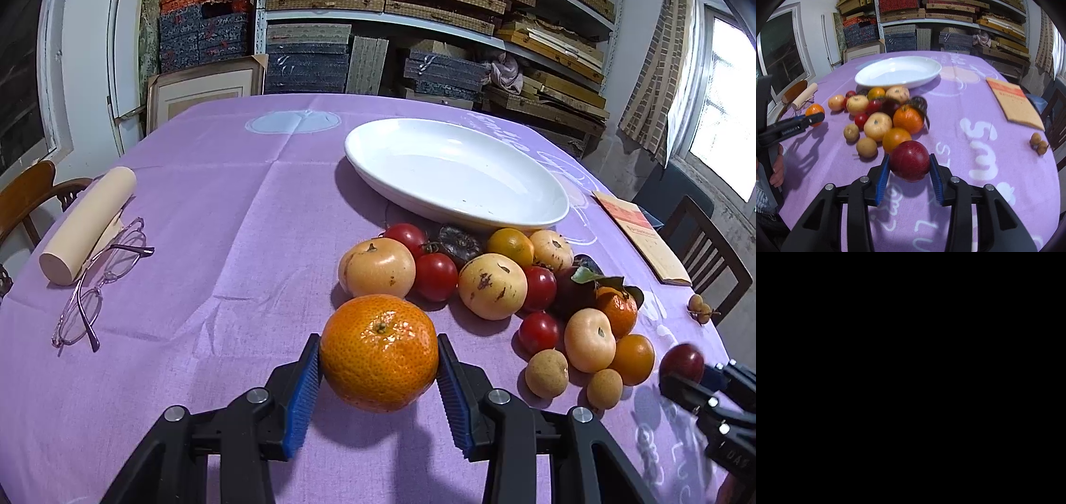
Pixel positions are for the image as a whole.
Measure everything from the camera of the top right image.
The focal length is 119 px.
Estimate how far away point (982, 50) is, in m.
0.904
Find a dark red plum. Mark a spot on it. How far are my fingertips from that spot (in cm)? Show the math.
Where the fingertips would meet: at (910, 160), depth ≈ 12.9 cm
Dark red plum: at (909, 161), depth ≈ 9.7 cm
Forward = object depth - fingertip depth = 9.7 - 12.9 = -3.2 cm
Right of the fingertips ≈ 0.0 cm
Down from the fingertips ≈ -0.9 cm
Straight-line distance = sqrt(forward^2 + right^2 + down^2) = sqrt((-3.2)^2 + 0.0^2 + (-0.9)^2) = 3.3 cm
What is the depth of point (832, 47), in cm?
108.7
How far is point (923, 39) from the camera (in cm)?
112.0
